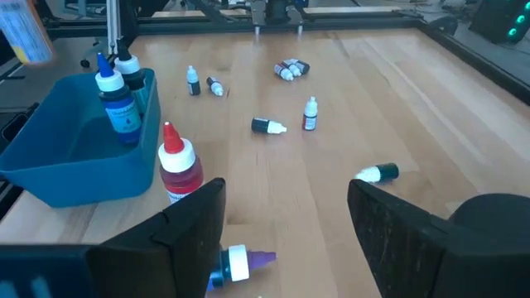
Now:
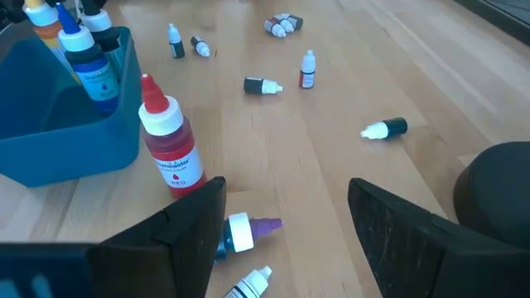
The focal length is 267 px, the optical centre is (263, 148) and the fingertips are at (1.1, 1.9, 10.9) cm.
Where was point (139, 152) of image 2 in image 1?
[153, 182]
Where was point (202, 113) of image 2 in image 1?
[211, 148]
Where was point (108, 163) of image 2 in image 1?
[125, 191]
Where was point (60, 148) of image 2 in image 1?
[86, 176]
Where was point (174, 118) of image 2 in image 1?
[188, 158]
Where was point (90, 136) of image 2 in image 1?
[113, 167]
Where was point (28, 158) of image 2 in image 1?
[58, 183]
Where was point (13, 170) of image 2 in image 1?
[42, 192]
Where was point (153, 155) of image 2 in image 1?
[166, 187]
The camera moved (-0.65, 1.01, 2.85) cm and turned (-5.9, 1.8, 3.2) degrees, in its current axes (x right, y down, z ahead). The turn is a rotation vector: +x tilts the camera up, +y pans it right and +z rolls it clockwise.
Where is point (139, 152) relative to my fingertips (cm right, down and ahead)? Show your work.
Match in image 1: (153, 182)
Lens distortion: small
Corrected for the turn = (153, 182) rotated by (5.9, -1.8, -3.2) degrees = (145, 161)
Parallax in y = 161 - 152 = 9 px, too small to triangulate
Estimated depth ≈ 27.8 cm
Right of the camera = (x - centre x) * depth / focal length = (139 - 263) * 27.8 / 267 = -12.9 cm
Down from the camera = (y - centre y) * depth / focal length = (152 - 148) * 27.8 / 267 = 0.4 cm
From the fingertips = (right, down, depth) - fingertips = (-12.9, 0.4, 27.8) - (1.1, 1.9, 10.9) = (-14.0, -1.5, 16.9) cm
Between the fingers? no
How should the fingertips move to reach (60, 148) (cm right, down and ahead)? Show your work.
Match in image 1: (86, 176)
Lens distortion: small
Corrected for the turn = (86, 176) rotated by (5.9, -1.8, -3.2) degrees = (76, 159)
Parallax in x = 76 - 60 = 16 px
Pixels from centre = 76 - 263 = -187 px
Depth = (focal length * move right - pixels from centre * move ahead) / parallax = (267 * (-0.65) - (-187) * 2.85) / 16 = (-173.55 - (-532.95)) / 16 = 359.4 / 16 = 22.5 cm
Right of the camera ≈ -17.4 cm
Down from the camera ≈ 0.0 cm
From the fingertips = (right, down, depth) - fingertips = (-17.4, 0.0, 22.5) - (1.1, 1.9, 10.9) = (-18.5, -1.9, 11.6) cm
Between the fingers? no
